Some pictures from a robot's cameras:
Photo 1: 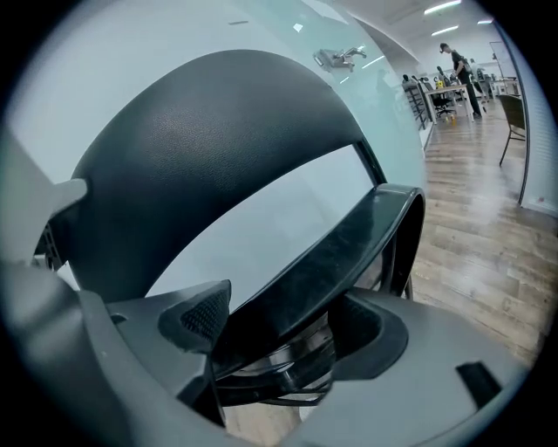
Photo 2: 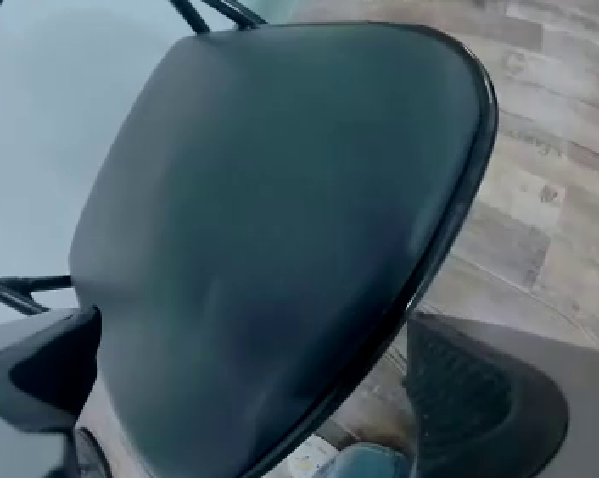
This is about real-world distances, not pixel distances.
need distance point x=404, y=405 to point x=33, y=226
0.978 m.
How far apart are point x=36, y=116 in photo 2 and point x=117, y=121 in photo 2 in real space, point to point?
0.196 m.
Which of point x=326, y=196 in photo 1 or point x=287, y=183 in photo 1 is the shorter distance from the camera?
Point x=287, y=183 in photo 1.
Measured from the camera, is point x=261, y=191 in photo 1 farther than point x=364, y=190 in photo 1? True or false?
False.
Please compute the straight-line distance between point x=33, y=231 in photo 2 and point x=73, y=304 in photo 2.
0.314 m.
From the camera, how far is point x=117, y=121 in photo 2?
0.483 m.
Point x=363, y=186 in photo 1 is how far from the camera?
0.522 m.
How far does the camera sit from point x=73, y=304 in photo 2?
0.678 m.
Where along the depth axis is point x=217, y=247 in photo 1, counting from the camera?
0.357 m.
